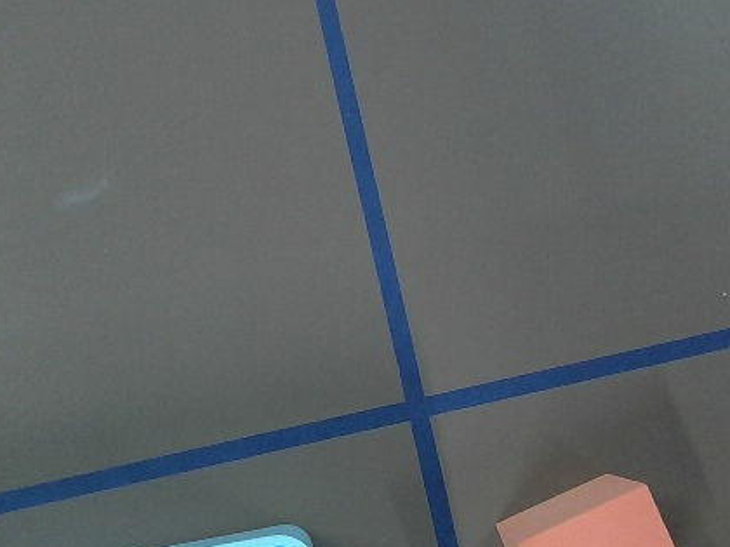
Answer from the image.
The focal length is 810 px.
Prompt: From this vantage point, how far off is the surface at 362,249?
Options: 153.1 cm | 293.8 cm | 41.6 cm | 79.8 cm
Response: 41.6 cm

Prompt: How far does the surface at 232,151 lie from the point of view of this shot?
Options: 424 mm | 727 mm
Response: 424 mm

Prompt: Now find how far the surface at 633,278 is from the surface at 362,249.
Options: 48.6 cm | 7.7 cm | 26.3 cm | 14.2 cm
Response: 14.2 cm

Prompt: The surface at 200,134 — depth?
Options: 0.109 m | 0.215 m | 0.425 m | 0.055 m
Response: 0.425 m

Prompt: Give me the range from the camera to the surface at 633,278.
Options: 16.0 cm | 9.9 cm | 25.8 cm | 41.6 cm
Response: 41.6 cm

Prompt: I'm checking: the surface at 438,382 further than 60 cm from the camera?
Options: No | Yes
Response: No

